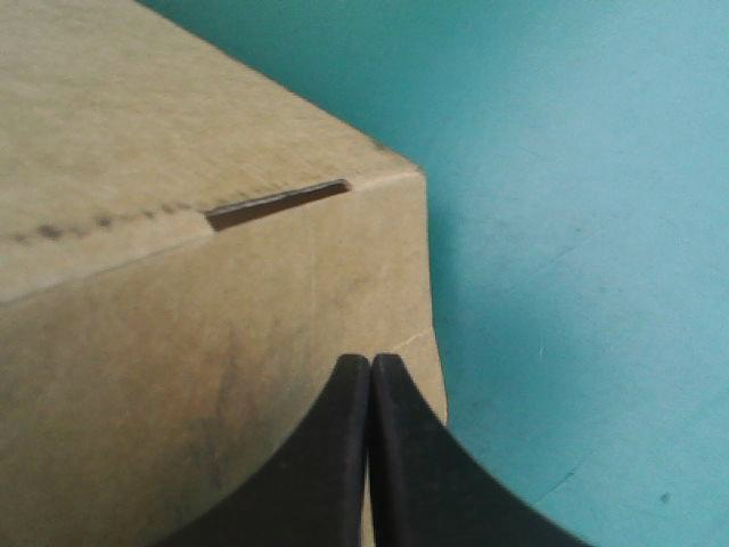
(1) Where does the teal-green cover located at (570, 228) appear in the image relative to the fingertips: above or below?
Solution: Above.
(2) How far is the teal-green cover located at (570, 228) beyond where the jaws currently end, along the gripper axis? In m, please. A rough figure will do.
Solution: 0.14 m.
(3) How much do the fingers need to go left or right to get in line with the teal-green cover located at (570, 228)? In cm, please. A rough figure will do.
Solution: Right: 9 cm.
